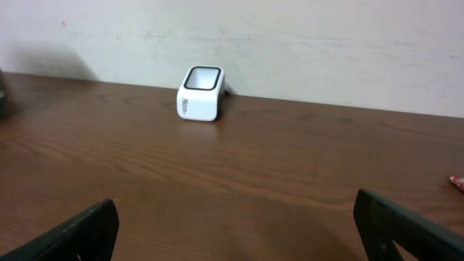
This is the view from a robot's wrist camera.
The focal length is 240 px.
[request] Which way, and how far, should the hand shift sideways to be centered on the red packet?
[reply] right: 33.1 cm
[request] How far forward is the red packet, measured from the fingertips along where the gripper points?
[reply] 21.1 cm
